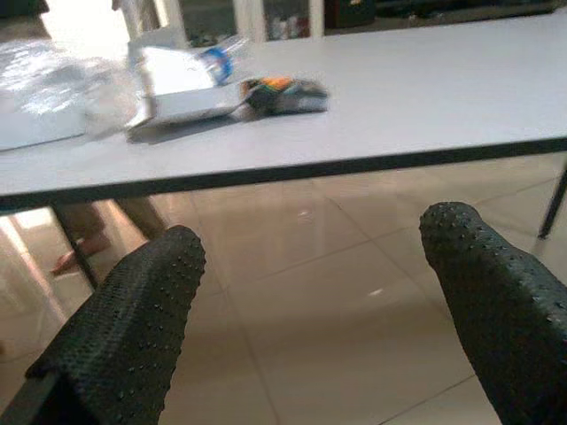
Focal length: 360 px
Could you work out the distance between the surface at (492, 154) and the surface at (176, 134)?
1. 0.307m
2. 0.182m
1
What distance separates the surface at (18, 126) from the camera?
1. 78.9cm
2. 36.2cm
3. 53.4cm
2
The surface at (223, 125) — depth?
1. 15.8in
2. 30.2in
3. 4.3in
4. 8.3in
1
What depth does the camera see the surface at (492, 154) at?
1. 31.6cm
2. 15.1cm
1
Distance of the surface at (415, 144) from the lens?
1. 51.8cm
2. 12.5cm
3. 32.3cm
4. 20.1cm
3
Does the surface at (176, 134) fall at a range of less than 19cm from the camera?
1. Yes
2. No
2
